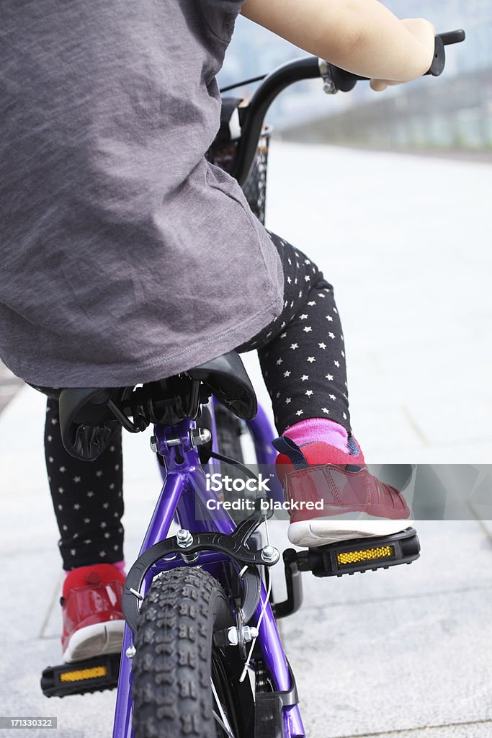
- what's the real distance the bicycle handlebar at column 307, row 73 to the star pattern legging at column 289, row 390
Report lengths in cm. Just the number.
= 36.7
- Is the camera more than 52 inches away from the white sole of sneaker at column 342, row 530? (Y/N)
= N
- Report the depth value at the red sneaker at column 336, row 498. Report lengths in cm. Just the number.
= 103.6
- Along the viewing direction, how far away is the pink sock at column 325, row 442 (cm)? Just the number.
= 105.6
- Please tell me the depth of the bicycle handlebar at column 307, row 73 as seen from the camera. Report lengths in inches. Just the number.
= 50.1
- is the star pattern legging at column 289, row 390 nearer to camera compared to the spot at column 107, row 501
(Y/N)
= Y
